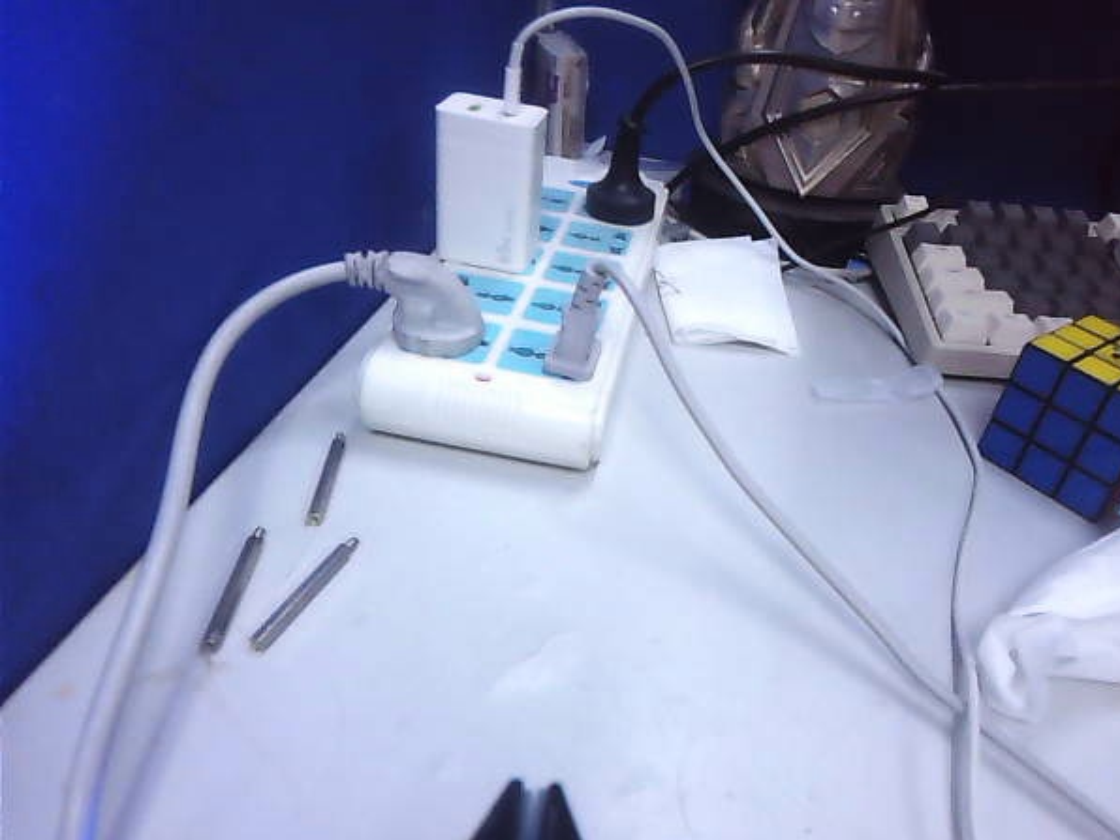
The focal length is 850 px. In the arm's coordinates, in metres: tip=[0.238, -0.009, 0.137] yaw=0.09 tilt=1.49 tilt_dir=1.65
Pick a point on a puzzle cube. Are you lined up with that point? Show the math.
Puzzle cube: pixel (1096, 414)
Where the gripper would land if lowered straight down: below the image
Error right in the image ≈ 0.202 m
Error up in the image ≈ 0.231 m
Image right, in the arm's axes = (cos(yaw), sin(yaw)) = (cos(0.09), sin(0.09)) = (0.996, 0.090)
Image up, in the arm's axes = (-sin(yaw), cos(yaw)) = (-0.090, 0.996)
Move = error right * image right + error up * image up = 0.202 * (0.996, 0.090) + 0.231 * (-0.090, 0.996) = (0.180, 0.248) m
New position = tip + move = (0.238, -0.009) + (0.180, 0.248) = (0.418, 0.239) m
Distance to move = sqrt(0.180^2 + 0.248^2) = 0.306 m
Lined up (within 0.02 m)? 0.306 >= 0.02, so no
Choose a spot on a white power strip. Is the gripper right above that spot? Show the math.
White power strip: pixel (498, 357)
Where the gripper would land if lowered straight down: below the image
Error right in the image ≈ -0.032 m
Error up in the image ≈ 0.241 m
Image right, in the arm's axes = (cos(yaw), sin(yaw)) = (cos(0.09), sin(0.09)) = (0.996, 0.090)
Image up, in the arm's axes = (-sin(yaw), cos(yaw)) = (-0.090, 0.996)
Move = error right * image right + error up * image up = -0.032 * (0.996, 0.090) + 0.241 * (-0.090, 0.996) = (-0.054, 0.237) m
New position = tip + move = (0.238, -0.009) + (-0.054, 0.237) = (0.184, 0.228) m
Distance to move = sqrt((-0.054)^2 + 0.237^2) = 0.243 m
Lined up (within 0.02 m)? 0.243 >= 0.02, so no
